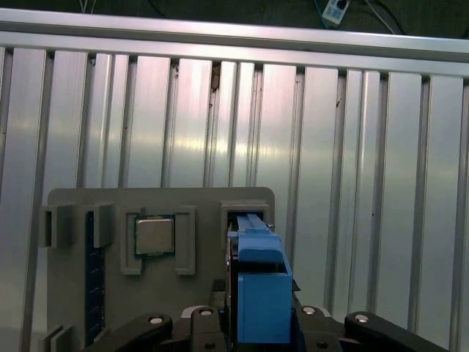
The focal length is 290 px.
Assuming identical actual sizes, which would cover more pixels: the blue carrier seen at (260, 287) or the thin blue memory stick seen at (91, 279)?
The blue carrier.
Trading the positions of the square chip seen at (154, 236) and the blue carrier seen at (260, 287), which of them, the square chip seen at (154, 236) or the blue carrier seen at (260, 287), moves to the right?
The square chip.
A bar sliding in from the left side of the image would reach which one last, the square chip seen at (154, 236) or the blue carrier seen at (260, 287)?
The blue carrier.
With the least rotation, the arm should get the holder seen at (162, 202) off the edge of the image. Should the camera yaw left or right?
Right.
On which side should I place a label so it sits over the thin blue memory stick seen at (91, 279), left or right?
Left.
